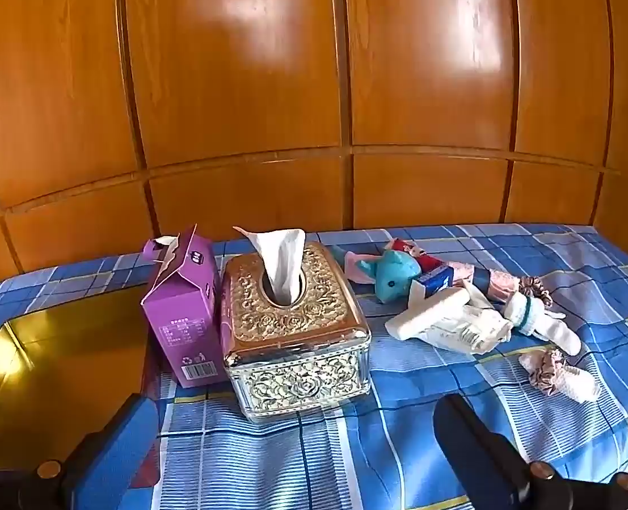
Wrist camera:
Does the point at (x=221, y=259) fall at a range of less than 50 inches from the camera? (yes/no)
yes
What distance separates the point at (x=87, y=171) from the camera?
approx. 22.2 inches
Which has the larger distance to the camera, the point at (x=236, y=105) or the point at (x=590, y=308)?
the point at (x=236, y=105)
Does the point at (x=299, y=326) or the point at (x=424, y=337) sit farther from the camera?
the point at (x=424, y=337)
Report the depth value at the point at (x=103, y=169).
approx. 22.5 inches
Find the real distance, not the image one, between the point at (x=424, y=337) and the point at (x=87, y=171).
approx. 25.6 inches
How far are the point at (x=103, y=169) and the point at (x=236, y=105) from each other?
approx. 11.1 inches
